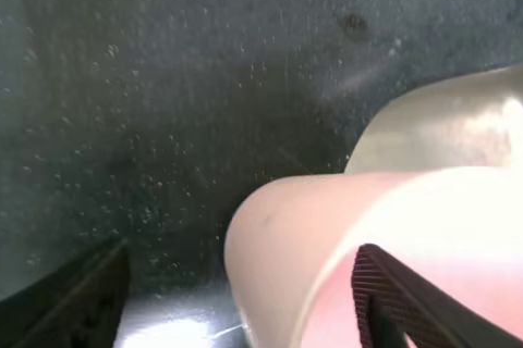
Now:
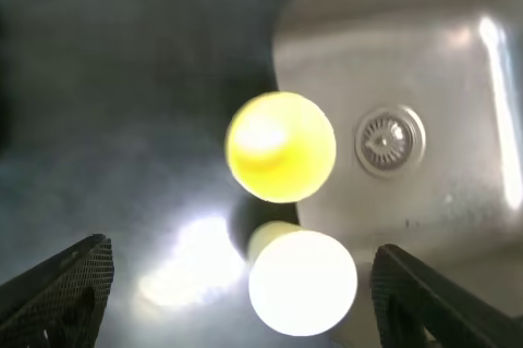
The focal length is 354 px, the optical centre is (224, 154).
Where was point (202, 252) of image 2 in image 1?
out of view
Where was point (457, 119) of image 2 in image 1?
out of view
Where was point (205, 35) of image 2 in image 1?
[190, 222]
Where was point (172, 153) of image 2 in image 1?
out of view
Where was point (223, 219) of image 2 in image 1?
out of view
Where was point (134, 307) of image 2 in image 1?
out of view
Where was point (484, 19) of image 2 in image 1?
out of view
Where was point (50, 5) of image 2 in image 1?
out of view
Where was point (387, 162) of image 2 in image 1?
out of view
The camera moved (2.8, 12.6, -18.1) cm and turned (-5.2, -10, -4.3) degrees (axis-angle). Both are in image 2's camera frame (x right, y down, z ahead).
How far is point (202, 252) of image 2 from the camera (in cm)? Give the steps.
Match in image 1: out of view, so can't triangulate
Depth ≈ 32.6 cm
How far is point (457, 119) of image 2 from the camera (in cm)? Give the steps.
Match in image 1: out of view, so can't triangulate
Depth ≈ 37.1 cm
